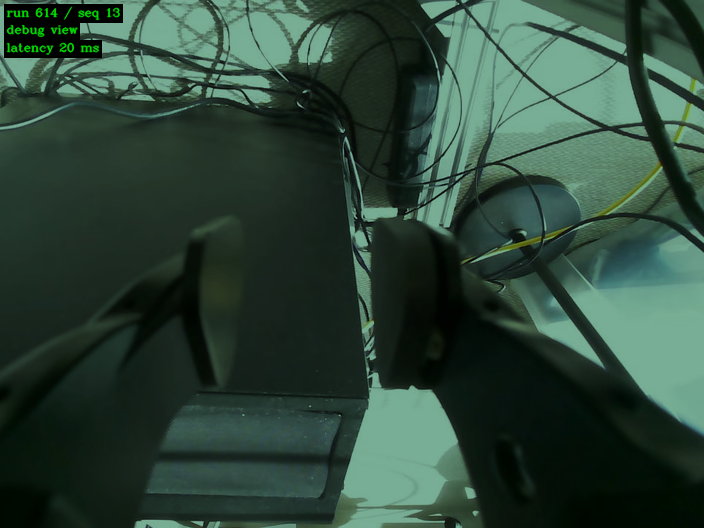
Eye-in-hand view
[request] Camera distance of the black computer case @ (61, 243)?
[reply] I'd say 310 mm.
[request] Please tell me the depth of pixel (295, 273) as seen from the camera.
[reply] About 313 mm.
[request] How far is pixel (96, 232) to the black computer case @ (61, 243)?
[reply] Approximately 28 mm.
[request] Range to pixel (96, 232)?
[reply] The camera is 327 mm from pixel (96, 232).
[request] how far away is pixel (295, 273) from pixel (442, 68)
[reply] They're about 405 mm apart.
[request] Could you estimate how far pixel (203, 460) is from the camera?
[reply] Somewhere near 270 mm.
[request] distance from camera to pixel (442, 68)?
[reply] Somewhere near 559 mm.
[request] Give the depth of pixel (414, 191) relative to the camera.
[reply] It's about 651 mm away.
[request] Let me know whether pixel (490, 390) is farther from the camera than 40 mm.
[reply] Yep.
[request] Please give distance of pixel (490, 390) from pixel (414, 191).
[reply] The distance is about 591 mm.
